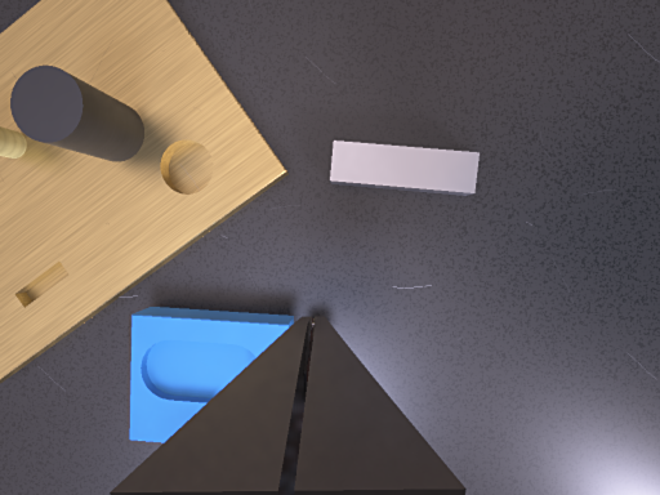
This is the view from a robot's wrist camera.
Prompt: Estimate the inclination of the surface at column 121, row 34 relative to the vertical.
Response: 90°.

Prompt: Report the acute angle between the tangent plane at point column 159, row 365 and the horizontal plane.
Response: 0°.

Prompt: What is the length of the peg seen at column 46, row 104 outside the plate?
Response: 1.7 inches.

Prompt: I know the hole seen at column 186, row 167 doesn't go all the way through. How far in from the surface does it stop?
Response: 0.3 inches.

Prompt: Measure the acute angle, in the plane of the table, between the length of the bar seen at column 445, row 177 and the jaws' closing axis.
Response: 7°.

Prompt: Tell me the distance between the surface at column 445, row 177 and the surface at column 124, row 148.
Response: 6.3 inches.

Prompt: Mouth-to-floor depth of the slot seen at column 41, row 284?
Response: 0.3 inches.

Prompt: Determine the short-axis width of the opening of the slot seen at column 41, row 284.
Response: 0.4 inches.

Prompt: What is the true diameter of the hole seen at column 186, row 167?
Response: 1.1 inches.

